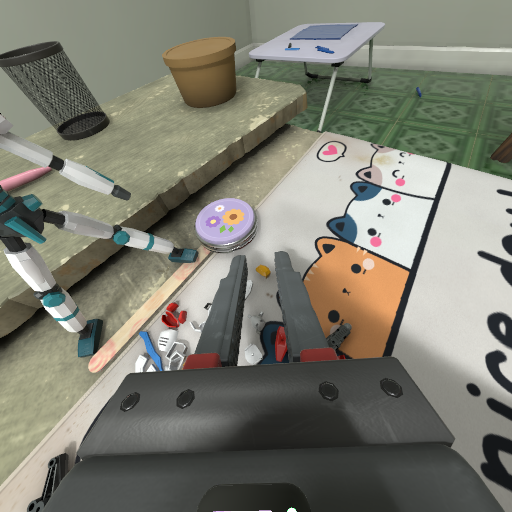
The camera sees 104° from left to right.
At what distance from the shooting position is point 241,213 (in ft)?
0.724

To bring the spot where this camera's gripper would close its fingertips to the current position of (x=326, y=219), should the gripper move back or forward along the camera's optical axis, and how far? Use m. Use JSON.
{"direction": "forward", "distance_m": 0.059}

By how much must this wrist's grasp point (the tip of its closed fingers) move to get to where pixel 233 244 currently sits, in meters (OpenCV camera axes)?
(-0.027, -0.017, 0.036)

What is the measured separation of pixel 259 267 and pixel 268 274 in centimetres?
1.1

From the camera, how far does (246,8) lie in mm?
1455

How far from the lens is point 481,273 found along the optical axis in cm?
17.5

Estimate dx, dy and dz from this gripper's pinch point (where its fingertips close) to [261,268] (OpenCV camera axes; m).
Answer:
(0.001, 0.007, 0.024)

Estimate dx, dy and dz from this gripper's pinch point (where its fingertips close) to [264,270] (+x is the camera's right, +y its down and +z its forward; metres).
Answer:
(0.004, 0.009, 0.023)

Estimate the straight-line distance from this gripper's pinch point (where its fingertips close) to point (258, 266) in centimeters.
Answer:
2.8

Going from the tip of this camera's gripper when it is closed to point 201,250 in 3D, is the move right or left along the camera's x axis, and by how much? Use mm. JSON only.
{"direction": "left", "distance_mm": 65}

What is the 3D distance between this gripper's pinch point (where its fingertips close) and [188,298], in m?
0.082

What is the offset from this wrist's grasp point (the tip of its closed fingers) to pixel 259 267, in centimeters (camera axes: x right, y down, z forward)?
(-0.1, 0.6, 2.5)

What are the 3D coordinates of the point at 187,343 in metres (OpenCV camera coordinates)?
(-0.058, 0.074, 0.169)

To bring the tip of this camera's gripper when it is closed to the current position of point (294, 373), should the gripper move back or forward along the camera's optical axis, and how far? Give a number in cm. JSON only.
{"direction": "back", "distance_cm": 11.3}

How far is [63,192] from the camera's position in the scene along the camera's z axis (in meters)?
0.246

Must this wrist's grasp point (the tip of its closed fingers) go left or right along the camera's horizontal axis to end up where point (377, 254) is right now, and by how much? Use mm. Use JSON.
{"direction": "right", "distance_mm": 116}

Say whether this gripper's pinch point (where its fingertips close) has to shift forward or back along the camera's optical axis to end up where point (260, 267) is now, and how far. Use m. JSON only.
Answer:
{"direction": "forward", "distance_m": 0.025}

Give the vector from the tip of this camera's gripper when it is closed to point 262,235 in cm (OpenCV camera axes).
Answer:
(0.3, -2.9, 5.6)
